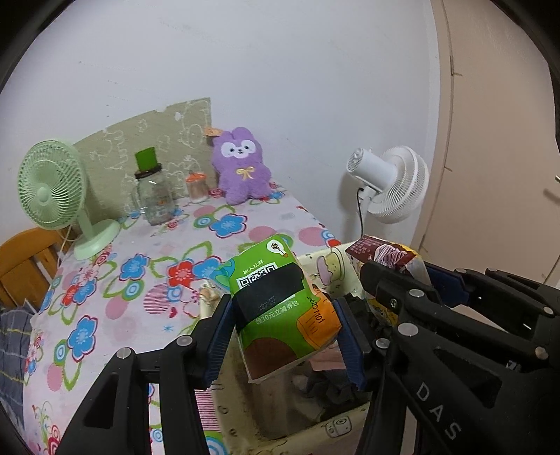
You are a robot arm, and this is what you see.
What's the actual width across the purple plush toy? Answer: 123 mm
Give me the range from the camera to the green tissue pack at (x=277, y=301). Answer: 102 mm
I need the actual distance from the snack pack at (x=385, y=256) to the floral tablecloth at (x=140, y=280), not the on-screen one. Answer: 376 mm
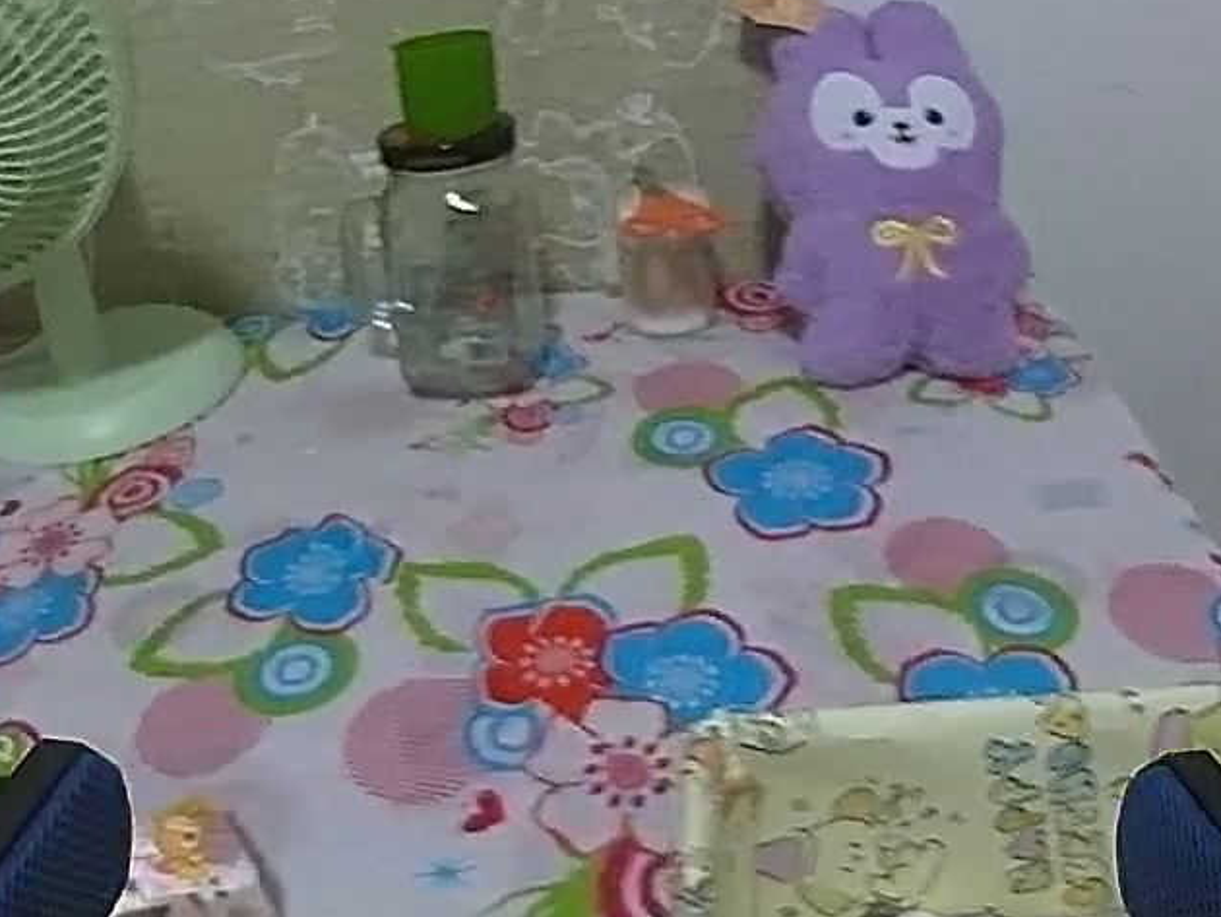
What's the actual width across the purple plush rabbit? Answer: 121 mm
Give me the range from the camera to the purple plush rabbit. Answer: 590 mm
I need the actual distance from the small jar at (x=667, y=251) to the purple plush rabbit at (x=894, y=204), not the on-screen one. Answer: 127 mm
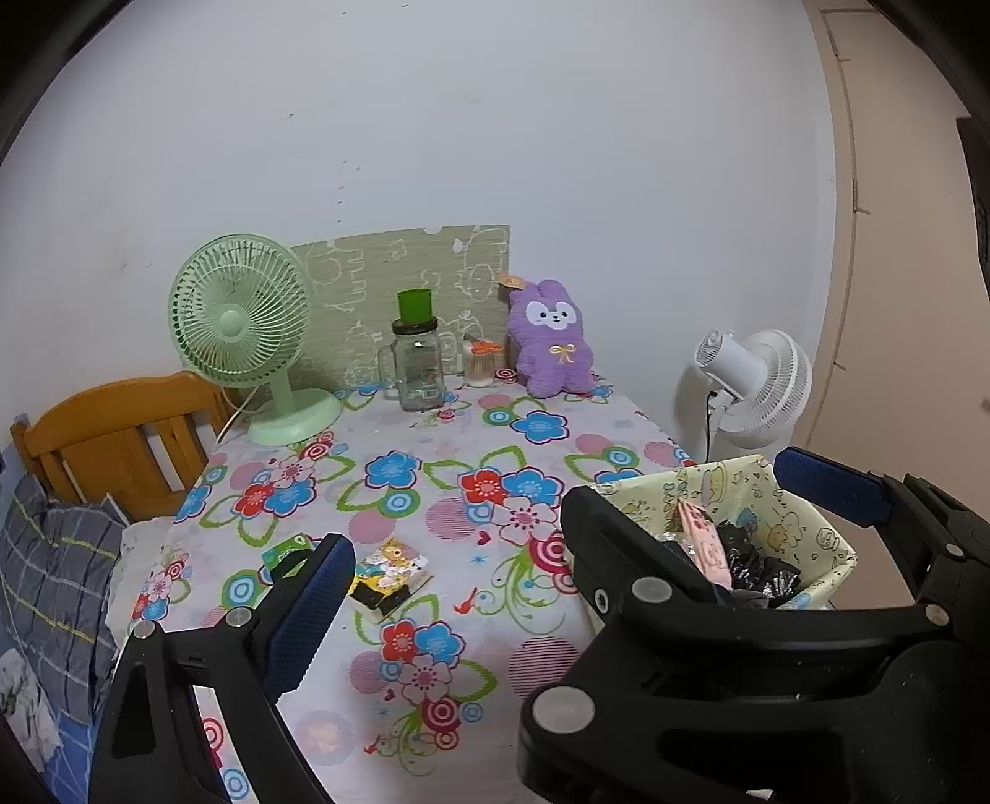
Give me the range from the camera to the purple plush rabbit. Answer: 609 mm
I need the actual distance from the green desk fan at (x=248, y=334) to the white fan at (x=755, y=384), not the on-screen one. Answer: 908 mm
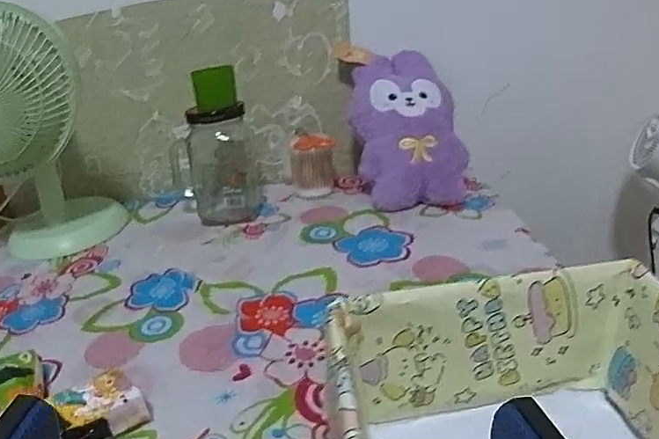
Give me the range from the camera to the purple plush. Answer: 617 mm
